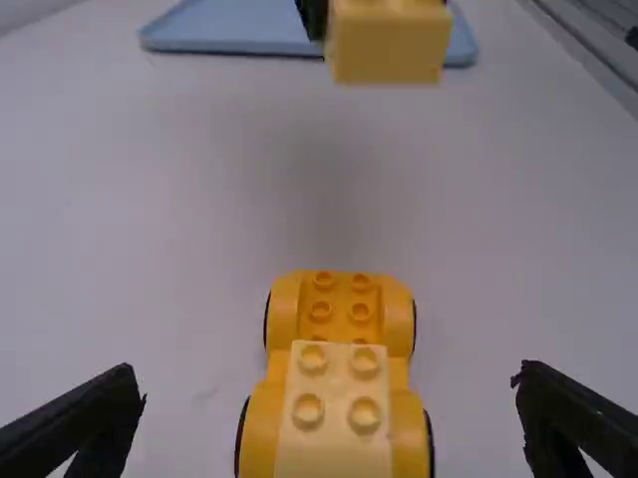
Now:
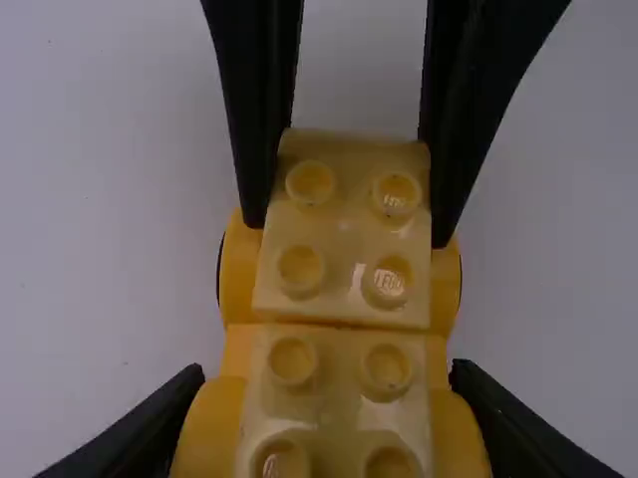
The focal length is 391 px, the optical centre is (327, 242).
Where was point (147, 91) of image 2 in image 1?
[231, 188]
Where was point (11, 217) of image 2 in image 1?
[144, 265]
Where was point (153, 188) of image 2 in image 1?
[236, 252]
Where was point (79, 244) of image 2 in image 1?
[188, 285]
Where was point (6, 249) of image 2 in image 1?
[142, 285]
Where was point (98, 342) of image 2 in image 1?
[202, 345]
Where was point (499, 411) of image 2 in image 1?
on the gripper
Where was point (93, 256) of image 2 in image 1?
[198, 293]
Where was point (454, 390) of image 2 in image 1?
on the gripper
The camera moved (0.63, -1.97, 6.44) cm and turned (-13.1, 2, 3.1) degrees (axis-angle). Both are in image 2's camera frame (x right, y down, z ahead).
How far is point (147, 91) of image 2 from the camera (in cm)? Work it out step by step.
Match in image 1: (231, 188)
Lens distortion: small
With the camera's turn undone = (231, 188) rotated by (13.1, -2, -3.1) degrees = (205, 97)
Parallax in x = 205 − 147 = 58 px
Pixels from centre = 205 − 327 = -122 px
Depth = (focal length × move right − pixels from centre × move ahead) / parallax = (391 × 0.63 − (-122) × 6.44) / 58 = (246.33 − (-785.68)) / 58 = 1032.01 / 58 = 17.8 cm
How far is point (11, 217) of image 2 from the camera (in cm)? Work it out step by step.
Match in image 1: (144, 265)
Lens distortion: small
With the camera's turn undone = (144, 265) rotated by (13.1, -2, -3.1) degrees = (124, 185)
Parallax in x = 124 − 11 = 113 px
Pixels from centre = 124 − 327 = -203 px
Depth = (focal length × move right − pixels from centre × move ahead) / parallax = (391 × 0.63 − (-203) × 6.44) / 113 = (246.33 − (-1307.32)) / 113 = 1553.65 / 113 = 13.7 cm
